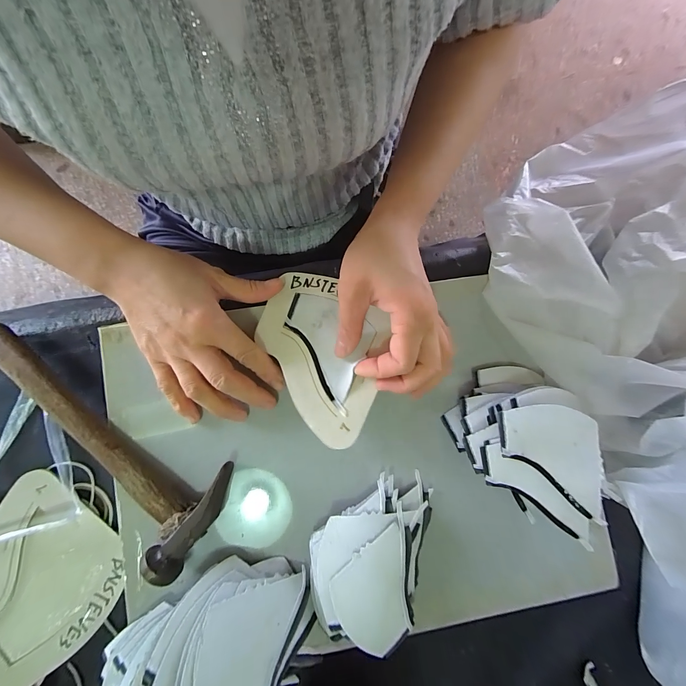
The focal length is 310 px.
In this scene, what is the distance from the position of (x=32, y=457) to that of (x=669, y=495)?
1.639 feet

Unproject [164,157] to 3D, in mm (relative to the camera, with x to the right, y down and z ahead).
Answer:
(-98, -102, 172)

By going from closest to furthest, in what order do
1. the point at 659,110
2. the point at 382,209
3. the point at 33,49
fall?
the point at 33,49 → the point at 382,209 → the point at 659,110

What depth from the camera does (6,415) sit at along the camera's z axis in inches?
10.49

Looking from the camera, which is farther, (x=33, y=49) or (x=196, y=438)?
(x=196, y=438)

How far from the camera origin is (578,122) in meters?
1.090

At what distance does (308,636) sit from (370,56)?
37.0 centimetres

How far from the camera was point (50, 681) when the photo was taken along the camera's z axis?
247mm

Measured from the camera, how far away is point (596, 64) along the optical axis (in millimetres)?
1134

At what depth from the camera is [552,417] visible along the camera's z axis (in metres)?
0.231

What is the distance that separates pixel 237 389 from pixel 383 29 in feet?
0.737

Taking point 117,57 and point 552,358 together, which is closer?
point 117,57

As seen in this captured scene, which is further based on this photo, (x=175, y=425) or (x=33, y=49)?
(x=175, y=425)

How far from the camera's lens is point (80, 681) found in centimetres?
25.1

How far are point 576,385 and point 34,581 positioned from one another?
18.21 inches

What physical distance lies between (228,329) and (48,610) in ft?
0.853

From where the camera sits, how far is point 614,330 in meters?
0.259

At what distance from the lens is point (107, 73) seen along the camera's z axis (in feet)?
0.460

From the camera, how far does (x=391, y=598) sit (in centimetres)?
23.7

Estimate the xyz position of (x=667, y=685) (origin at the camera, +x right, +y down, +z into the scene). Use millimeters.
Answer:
(247, 261, 239)

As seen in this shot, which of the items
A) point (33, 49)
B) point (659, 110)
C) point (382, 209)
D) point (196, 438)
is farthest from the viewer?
point (659, 110)

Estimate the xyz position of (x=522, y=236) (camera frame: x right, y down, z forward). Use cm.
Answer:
(15.6, -9.3, 27.1)

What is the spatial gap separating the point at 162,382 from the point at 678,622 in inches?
17.53
